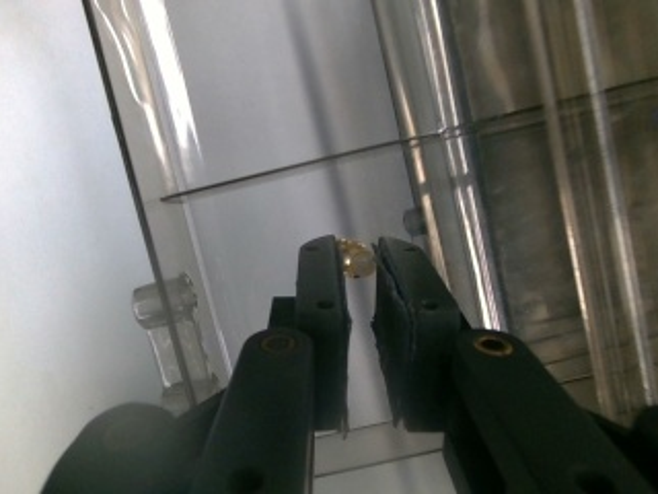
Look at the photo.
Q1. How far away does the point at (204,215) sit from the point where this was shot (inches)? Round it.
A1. roughly 7 in

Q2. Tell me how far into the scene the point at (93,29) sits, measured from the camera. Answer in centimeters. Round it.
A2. roughly 17 cm

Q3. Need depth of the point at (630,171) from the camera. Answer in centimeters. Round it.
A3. roughly 19 cm

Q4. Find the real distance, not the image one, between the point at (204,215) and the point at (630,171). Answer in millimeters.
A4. roughly 176 mm

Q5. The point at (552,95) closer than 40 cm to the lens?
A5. yes

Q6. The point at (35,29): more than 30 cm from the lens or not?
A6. no

